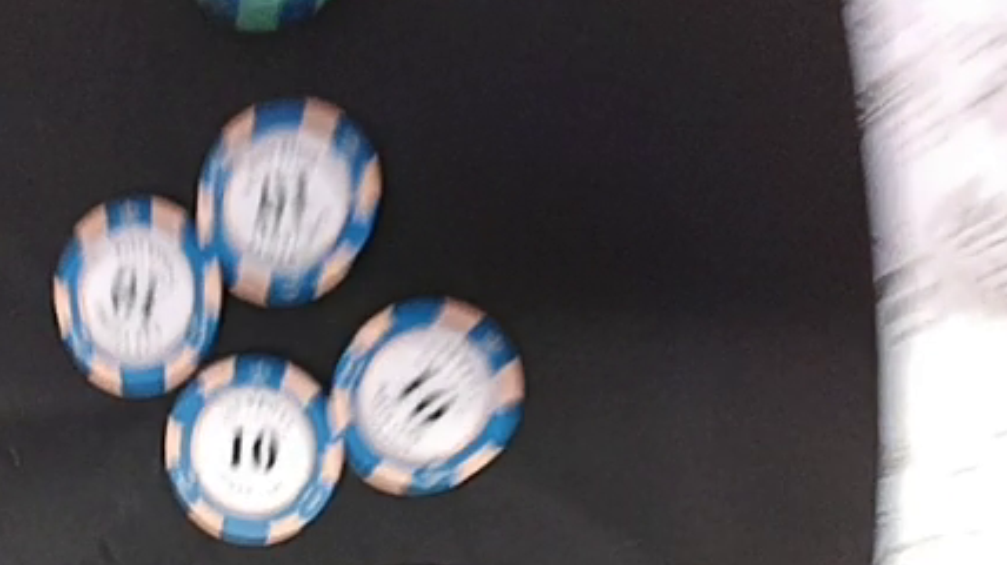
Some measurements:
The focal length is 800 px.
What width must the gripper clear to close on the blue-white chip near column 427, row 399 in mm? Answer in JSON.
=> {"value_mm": 42}
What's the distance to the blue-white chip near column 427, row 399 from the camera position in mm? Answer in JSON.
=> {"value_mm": 174}
